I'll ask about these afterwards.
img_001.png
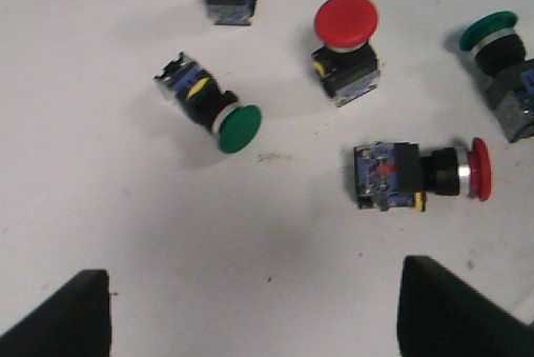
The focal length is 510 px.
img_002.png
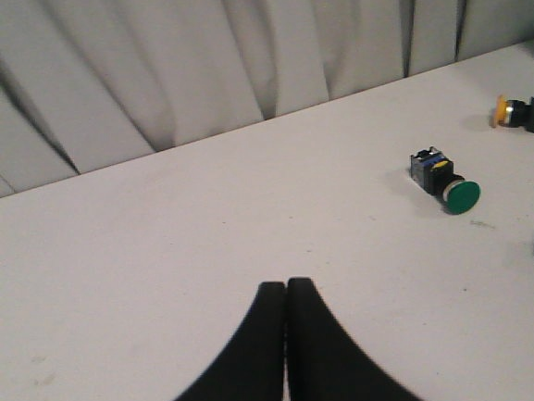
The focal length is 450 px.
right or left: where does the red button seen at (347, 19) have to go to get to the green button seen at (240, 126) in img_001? left
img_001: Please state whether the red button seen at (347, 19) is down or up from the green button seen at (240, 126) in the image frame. up
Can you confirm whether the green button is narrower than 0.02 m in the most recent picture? no
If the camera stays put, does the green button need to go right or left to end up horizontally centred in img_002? left
